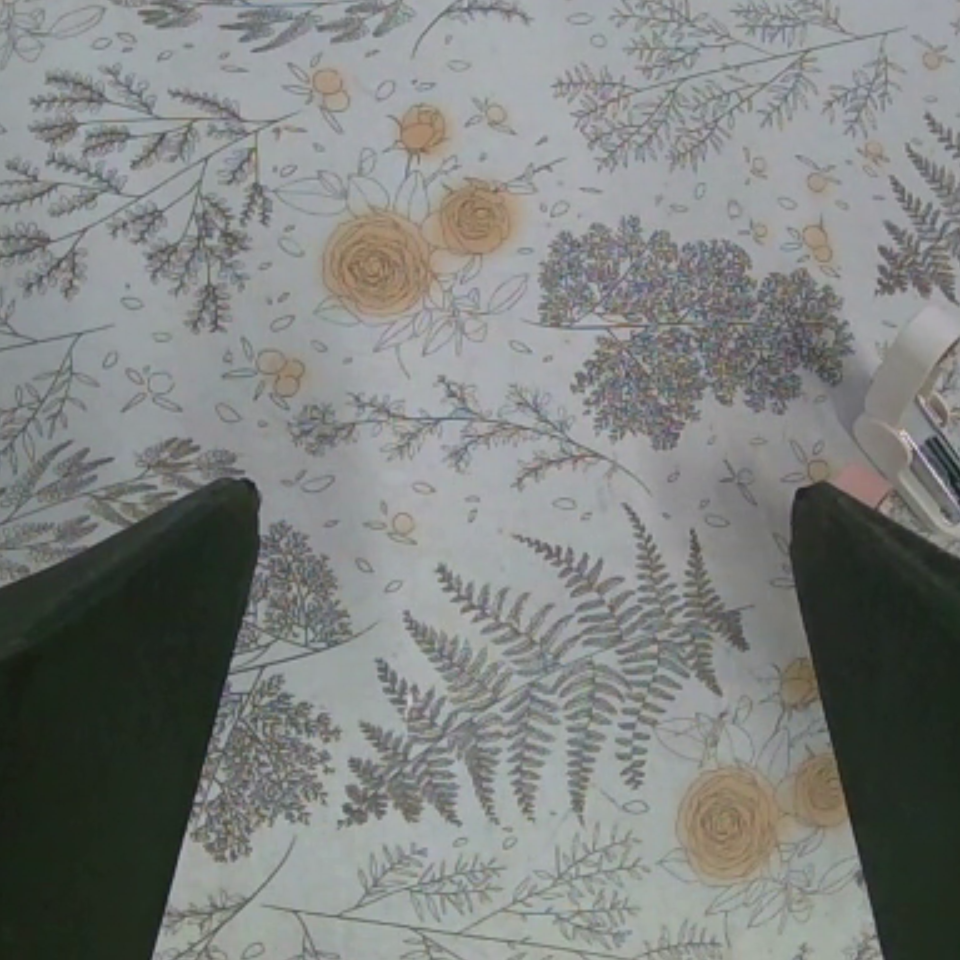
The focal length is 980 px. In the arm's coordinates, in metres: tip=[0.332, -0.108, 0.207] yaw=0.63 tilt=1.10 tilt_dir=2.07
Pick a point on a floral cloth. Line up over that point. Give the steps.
Floral cloth: at (491, 91)
Going straight down, the gripper lands at: (380, 544)
Error right in the picture ≈ 0.034 m
Error up in the picture ≈ 0.173 m
Picture right, in the arm's axes = (cos(yaw), sin(yaw)) = (cos(0.63), sin(0.63)) = (0.808, 0.589)
Picture up, in the arm's axes = (-sin(yaw), cos(yaw)) = (-0.589, 0.808)
Move = error right · picture right + error up · picture up = 0.034 · (0.808, 0.589) + 0.173 · (-0.589, 0.808) = (-0.074, 0.160) m
Target = tip + move = (0.332, -0.108) + (-0.074, 0.160) = (0.258, 0.052) m
Length of the move = √((-0.074)² + 0.160²) = 0.176 m
Already lined up (within 0.02 m)? 0.176 ≥ 0.02, so no
